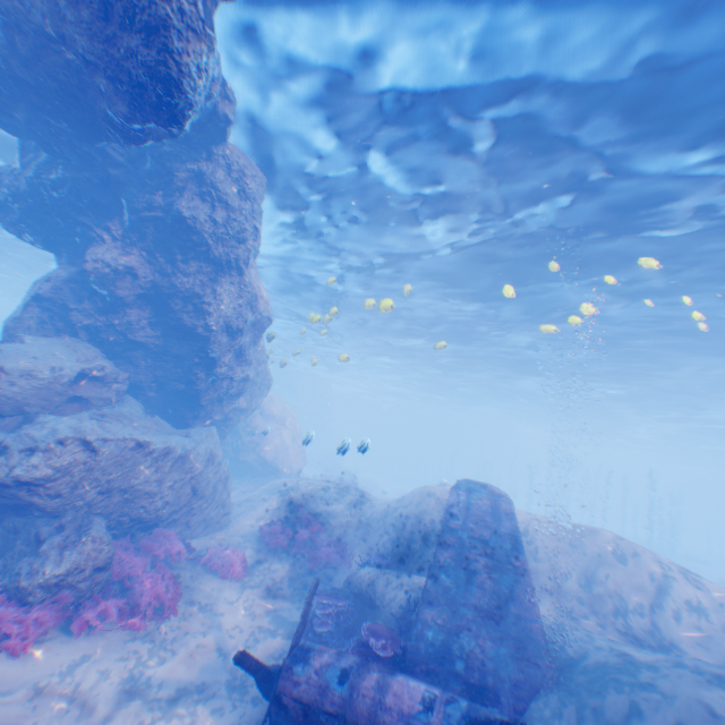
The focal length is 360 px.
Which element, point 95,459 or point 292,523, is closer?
point 95,459

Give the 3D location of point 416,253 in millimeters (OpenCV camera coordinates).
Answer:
(2347, -4768, 15812)

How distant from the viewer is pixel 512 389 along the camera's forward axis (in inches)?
1446

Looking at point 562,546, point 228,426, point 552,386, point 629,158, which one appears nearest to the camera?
point 629,158

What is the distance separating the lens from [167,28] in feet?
18.4

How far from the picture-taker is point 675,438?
144ft

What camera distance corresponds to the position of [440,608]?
7.71 metres

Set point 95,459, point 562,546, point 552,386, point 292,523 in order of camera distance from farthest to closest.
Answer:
point 552,386 → point 292,523 → point 562,546 → point 95,459

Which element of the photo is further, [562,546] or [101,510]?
[562,546]

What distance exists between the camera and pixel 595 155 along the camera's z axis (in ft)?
30.9

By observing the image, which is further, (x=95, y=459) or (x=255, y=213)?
(x=255, y=213)

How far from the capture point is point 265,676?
6188 mm

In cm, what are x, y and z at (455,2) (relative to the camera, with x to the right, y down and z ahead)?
(179, -687, 693)

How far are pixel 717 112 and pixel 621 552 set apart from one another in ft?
35.8

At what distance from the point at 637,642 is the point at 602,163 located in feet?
38.2

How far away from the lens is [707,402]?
27562mm

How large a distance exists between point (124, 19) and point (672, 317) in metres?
21.2

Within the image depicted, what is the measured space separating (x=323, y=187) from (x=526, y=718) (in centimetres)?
1453

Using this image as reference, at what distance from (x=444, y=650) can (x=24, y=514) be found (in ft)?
31.6

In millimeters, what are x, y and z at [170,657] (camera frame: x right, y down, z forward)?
(-3851, 5918, 7270)

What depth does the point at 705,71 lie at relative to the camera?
7.16 meters

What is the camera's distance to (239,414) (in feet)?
54.7

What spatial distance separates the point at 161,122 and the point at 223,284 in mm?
5513
